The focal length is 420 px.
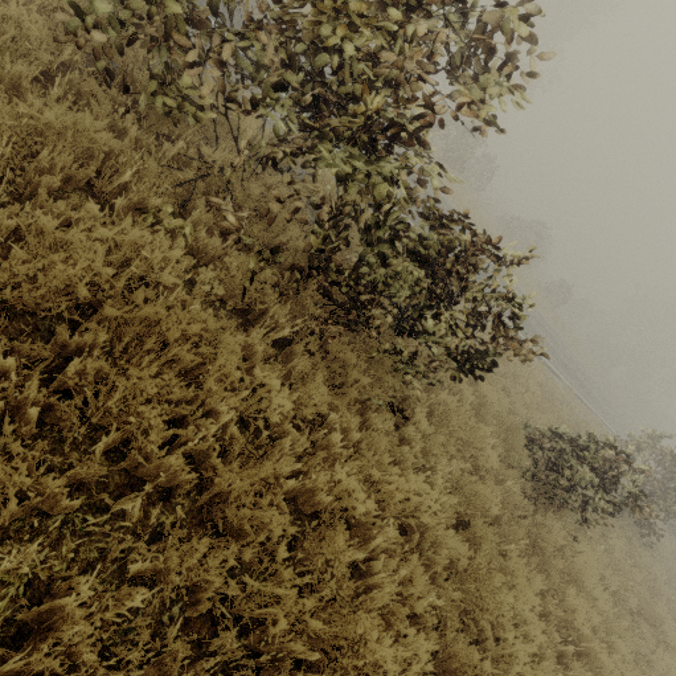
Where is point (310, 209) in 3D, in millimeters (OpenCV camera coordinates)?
(-448, -2133, 6930)

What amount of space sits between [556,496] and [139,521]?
7.82 m

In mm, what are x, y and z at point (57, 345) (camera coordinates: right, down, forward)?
(-1816, 44, 2830)

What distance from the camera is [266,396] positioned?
378 centimetres

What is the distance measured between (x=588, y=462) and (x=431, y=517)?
14.2 ft

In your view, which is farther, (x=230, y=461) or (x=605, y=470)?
(x=605, y=470)

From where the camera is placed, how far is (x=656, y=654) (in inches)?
335

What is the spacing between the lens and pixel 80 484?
2677 mm

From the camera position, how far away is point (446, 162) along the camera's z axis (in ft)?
85.9

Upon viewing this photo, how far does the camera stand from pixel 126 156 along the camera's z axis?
13.0 feet

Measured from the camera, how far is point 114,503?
9.10 feet

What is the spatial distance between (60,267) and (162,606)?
85.0 inches

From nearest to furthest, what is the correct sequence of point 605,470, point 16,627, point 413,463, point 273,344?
point 16,627
point 273,344
point 413,463
point 605,470

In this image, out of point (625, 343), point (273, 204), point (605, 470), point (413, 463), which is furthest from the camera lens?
point (625, 343)

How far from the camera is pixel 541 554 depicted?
6.70 metres

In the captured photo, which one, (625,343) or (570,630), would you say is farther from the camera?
(625,343)

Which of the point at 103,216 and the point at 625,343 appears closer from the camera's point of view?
the point at 103,216

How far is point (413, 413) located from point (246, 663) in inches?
153

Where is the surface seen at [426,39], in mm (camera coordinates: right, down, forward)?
(658, -2216, 3018)

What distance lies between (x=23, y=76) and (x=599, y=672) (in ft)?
31.7
